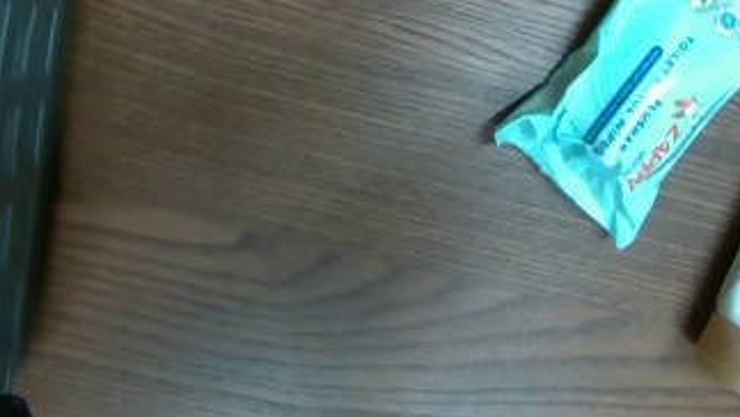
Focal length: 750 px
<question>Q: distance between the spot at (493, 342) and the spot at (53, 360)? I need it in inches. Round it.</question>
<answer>The direct distance between the spot at (493, 342) and the spot at (53, 360) works out to 8 in.</answer>
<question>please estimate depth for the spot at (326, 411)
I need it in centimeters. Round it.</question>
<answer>From where the picture was taken, the spot at (326, 411) is about 37 cm away.</answer>
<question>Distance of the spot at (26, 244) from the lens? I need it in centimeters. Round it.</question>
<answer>Along the camera's viewing axis, the spot at (26, 244) is 32 cm out.</answer>
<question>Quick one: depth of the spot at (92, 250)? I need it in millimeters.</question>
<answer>The estimated depth of the spot at (92, 250) from the camera is 361 mm.</answer>
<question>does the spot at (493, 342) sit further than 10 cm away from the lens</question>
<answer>Yes</answer>
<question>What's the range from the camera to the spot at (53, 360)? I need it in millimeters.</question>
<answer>The spot at (53, 360) has a depth from the camera of 373 mm.</answer>
